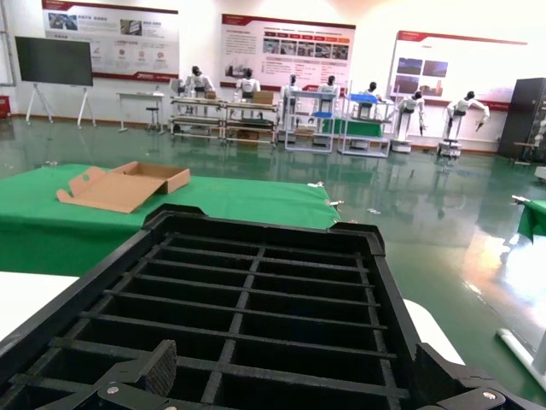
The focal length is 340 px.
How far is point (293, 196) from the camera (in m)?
1.30
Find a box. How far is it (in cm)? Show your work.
Location: (181, 174)
Endpoints: (111, 172), (189, 182)
Size in pixels = √((189 - 111)² + (182 - 172)²) = 79 px
Real size ≈ 28.3 cm
Distance = focal length × real size / size in pixels = 340 × 28.3 / 79 = 121.8 cm
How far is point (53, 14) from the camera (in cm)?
716.7
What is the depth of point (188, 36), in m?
7.30
